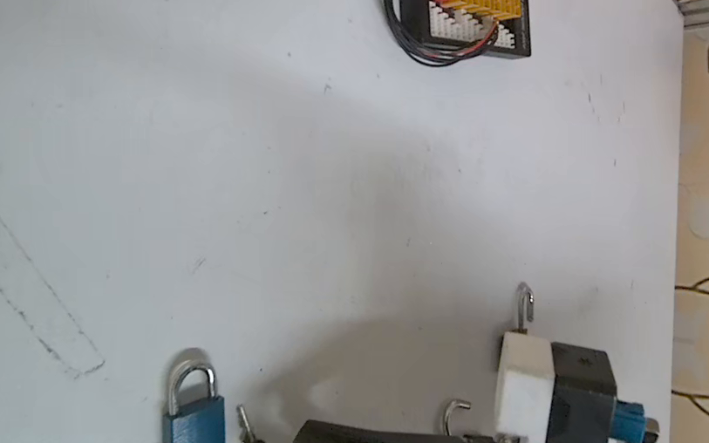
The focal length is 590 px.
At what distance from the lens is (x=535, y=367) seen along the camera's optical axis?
22.9 cm

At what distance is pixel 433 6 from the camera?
13.96 inches

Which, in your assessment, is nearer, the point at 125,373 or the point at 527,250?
the point at 125,373

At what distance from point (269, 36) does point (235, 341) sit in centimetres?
13.7

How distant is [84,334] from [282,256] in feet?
0.302

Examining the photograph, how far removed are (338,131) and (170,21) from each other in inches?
4.09

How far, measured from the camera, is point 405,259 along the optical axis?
1.222 ft

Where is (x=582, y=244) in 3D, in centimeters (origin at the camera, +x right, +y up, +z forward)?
(22.8, -2.1, 55.6)

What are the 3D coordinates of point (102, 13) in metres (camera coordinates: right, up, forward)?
(-0.097, 0.077, 0.240)

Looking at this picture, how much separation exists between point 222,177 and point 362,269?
102mm

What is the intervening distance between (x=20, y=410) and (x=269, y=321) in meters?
0.102

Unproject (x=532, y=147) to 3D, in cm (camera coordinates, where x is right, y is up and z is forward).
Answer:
(15.4, 5.9, 48.2)

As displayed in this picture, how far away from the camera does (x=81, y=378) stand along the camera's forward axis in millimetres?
247

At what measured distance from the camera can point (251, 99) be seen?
28.8cm

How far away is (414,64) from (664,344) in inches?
23.01

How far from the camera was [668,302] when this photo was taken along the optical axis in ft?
2.451

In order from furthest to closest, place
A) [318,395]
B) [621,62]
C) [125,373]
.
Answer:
1. [621,62]
2. [318,395]
3. [125,373]

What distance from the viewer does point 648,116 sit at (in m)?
0.685

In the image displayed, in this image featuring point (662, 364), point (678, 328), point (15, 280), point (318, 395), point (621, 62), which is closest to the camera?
point (15, 280)

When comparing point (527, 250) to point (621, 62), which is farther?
point (621, 62)

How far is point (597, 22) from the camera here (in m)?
0.571

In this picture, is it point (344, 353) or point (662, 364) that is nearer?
point (344, 353)

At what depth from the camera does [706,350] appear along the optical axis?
2.621 ft
